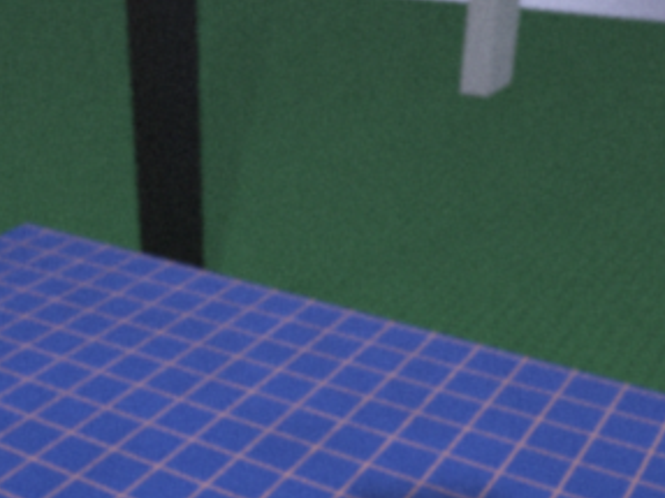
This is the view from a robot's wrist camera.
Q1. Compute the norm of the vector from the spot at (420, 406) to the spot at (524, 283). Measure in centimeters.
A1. roughly 169 centimetres

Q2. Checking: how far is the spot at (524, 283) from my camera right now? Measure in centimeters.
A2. roughly 206 centimetres

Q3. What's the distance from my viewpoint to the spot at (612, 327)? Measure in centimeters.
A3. roughly 190 centimetres

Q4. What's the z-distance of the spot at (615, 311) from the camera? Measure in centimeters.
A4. roughly 196 centimetres

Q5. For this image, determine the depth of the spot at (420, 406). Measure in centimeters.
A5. roughly 41 centimetres

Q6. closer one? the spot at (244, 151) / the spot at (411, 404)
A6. the spot at (411, 404)

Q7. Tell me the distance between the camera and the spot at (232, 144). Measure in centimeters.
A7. roughly 284 centimetres

